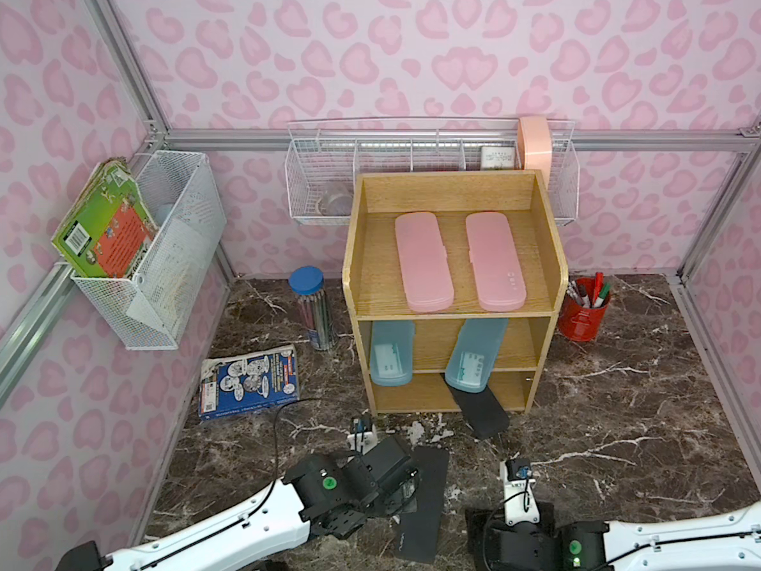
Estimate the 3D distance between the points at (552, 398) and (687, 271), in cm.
55.9
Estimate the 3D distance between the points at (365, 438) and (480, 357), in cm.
25.1
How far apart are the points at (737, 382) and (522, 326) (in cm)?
56.2
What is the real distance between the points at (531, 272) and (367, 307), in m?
0.273
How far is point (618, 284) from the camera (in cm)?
121.6
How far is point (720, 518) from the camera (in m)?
0.486
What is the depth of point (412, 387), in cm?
100.0
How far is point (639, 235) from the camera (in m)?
1.192
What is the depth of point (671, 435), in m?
0.949
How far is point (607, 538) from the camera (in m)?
0.547
